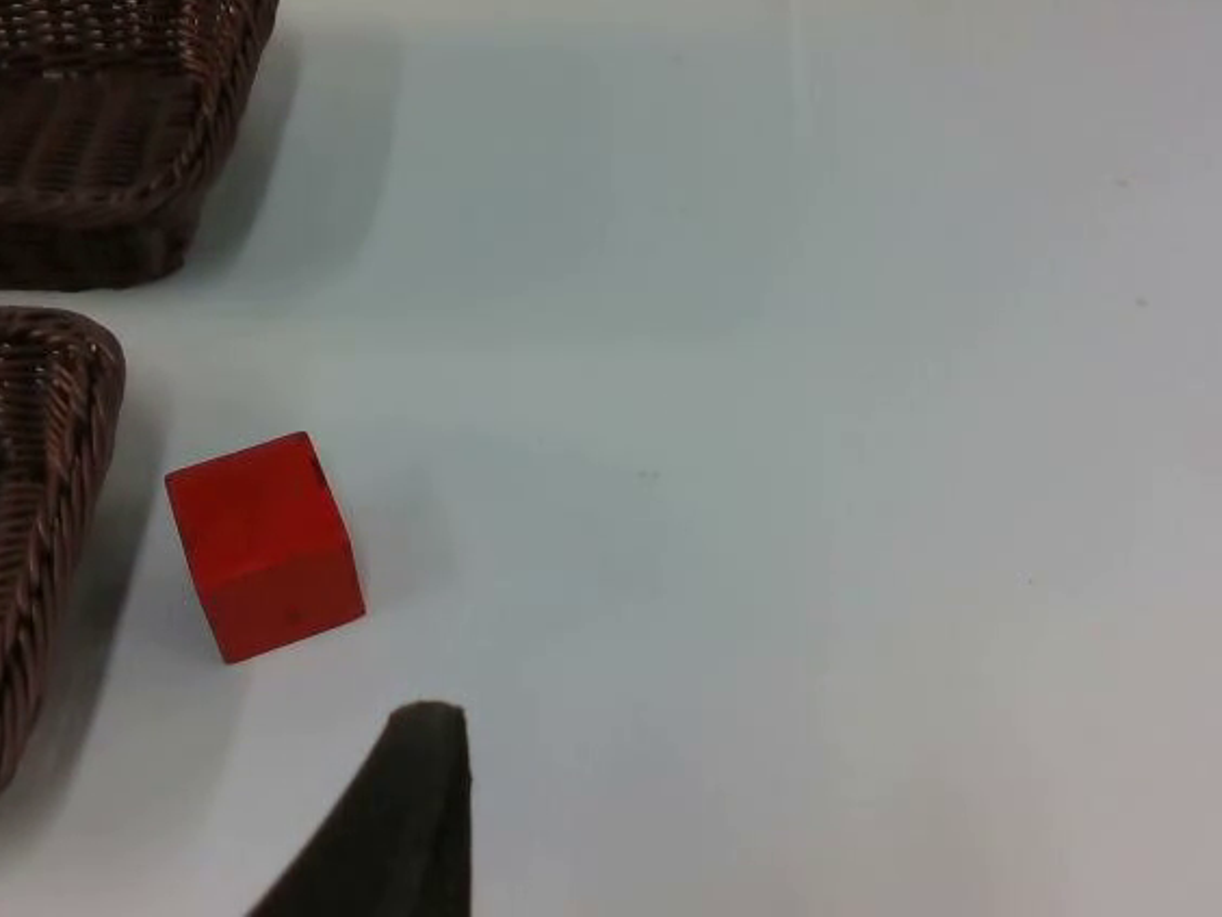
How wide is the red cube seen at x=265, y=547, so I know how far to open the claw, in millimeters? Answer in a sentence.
A grasp on the red cube seen at x=265, y=547 requires a jaw opening of about 48 mm.
